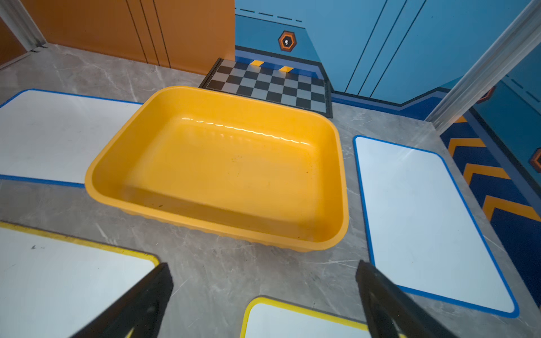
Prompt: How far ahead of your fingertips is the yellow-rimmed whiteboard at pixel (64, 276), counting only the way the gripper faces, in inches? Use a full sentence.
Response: In the pointing direction, the distance still to close between the jaws and the yellow-rimmed whiteboard at pixel (64, 276) is 4 inches.

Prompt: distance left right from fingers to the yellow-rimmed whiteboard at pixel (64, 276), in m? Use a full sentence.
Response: Taken left-right from the claw, the yellow-rimmed whiteboard at pixel (64, 276) is located 0.26 meters left.

